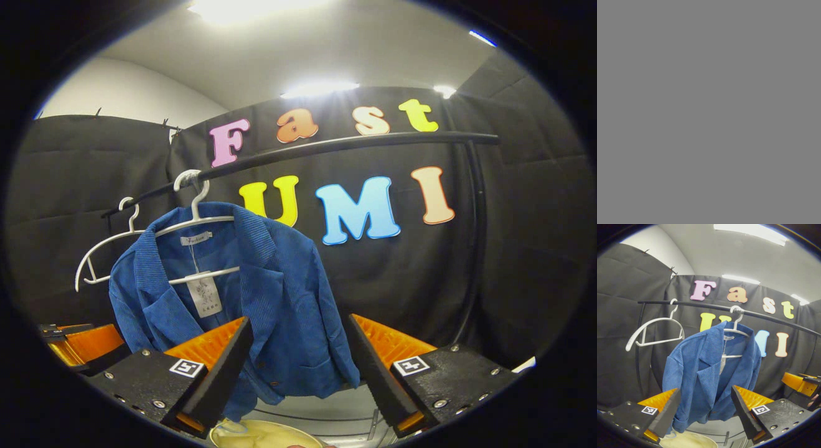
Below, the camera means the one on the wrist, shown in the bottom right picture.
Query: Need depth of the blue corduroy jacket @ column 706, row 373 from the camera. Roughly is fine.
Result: 251 millimetres.
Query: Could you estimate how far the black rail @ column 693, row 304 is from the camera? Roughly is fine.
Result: 372 millimetres.
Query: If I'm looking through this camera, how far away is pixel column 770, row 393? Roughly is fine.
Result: 910 millimetres.
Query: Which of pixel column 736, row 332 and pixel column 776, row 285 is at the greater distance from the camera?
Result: Pixel column 776, row 285.
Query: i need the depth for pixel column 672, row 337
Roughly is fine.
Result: 1030 millimetres.
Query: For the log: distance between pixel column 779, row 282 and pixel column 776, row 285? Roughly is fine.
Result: 200 millimetres.
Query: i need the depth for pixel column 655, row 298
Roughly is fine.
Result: 954 millimetres.
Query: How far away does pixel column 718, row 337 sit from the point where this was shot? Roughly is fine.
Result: 262 millimetres.
